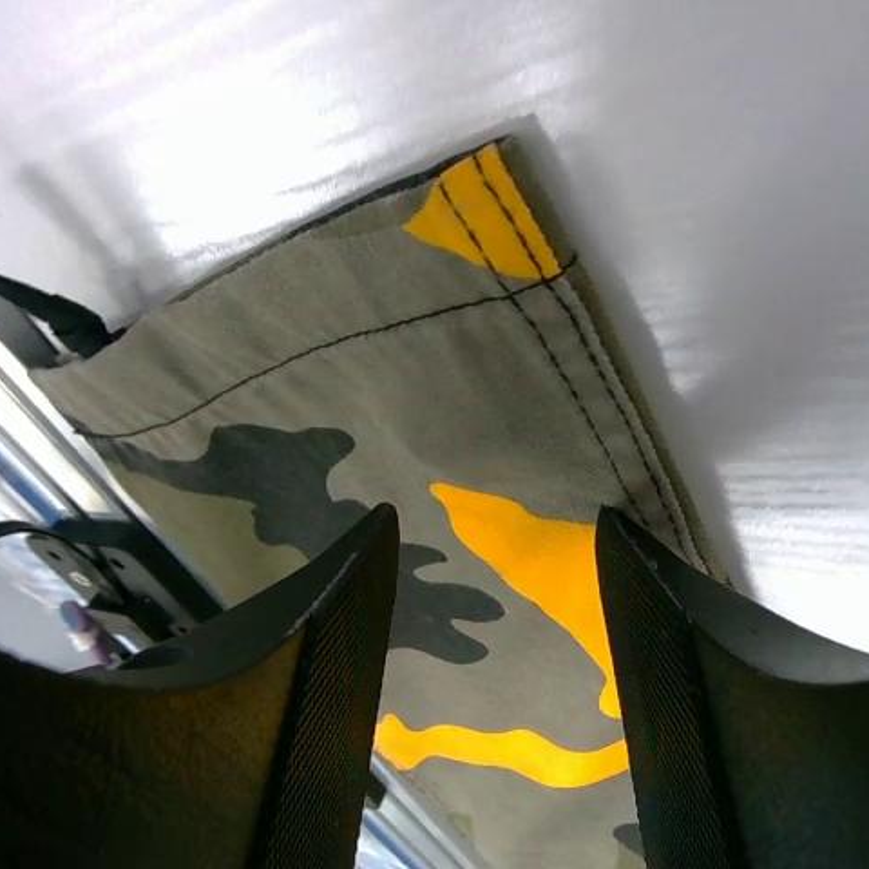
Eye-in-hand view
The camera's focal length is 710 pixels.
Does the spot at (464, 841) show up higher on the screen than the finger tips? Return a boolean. False
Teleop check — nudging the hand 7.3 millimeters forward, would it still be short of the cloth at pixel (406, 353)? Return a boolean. True
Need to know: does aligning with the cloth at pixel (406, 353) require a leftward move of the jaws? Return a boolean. True
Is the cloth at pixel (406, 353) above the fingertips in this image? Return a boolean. True
